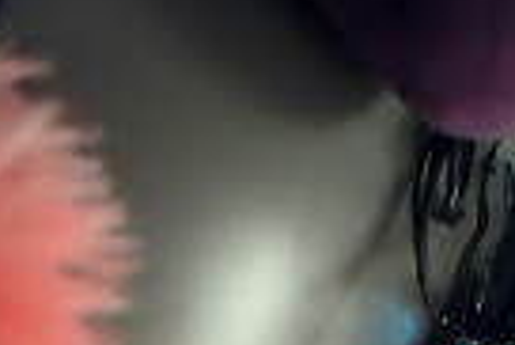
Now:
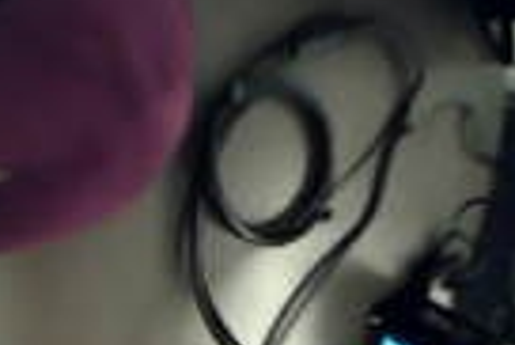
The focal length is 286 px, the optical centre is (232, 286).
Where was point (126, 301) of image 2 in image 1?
[357, 238]
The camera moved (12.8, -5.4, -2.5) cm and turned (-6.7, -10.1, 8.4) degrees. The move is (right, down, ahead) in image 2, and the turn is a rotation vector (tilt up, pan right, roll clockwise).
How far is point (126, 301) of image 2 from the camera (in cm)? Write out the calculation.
Match in image 1: (357, 238)
Lens distortion: too large to triangulate
Estimated depth ≈ 13.7 cm
